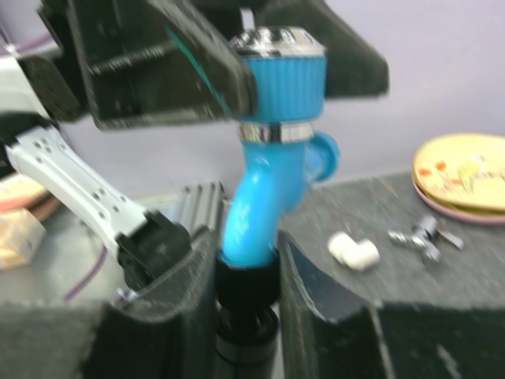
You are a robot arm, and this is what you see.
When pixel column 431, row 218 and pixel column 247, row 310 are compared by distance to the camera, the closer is pixel column 247, row 310.
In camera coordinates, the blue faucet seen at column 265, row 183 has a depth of 12 centimeters.
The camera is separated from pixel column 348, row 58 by 13 centimeters.
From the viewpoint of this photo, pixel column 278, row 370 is 40 centimeters away.
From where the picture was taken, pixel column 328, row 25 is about 13 centimeters away.
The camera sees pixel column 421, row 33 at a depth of 58 centimeters.
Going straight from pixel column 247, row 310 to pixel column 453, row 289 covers 42 centimeters.
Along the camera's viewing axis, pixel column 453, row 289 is 43 centimeters out.
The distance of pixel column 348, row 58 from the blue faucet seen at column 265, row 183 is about 6 centimeters.
